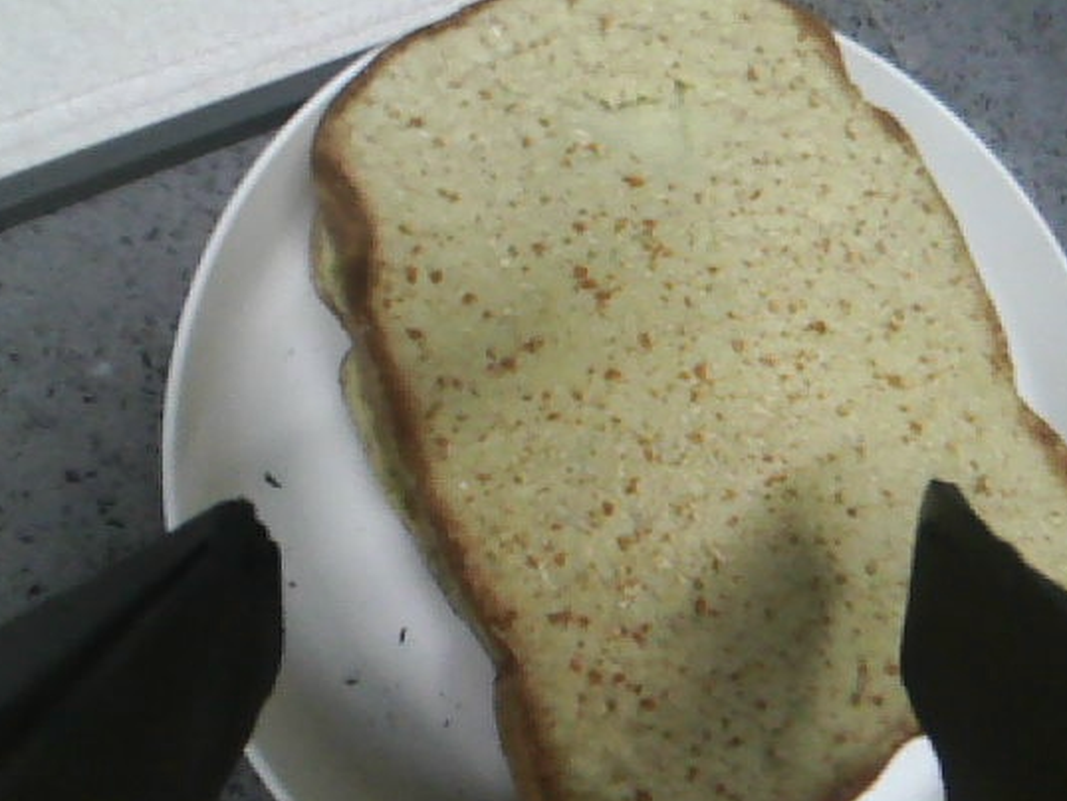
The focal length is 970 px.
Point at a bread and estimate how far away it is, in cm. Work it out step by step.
Position in the image: (653, 290)
Edge pixels: (466, 11), (874, 775)
Size in the image = sqrt((874 - 466)^2 + (775 - 11)^2) = 866 px
Physical size: about 13.1 cm
Distance from the camera = focal length * physical size / size in the image = 970 * 13.1 / 866 = 14.7 cm
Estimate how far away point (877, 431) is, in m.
0.157
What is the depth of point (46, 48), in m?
0.168
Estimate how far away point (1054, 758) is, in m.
0.080
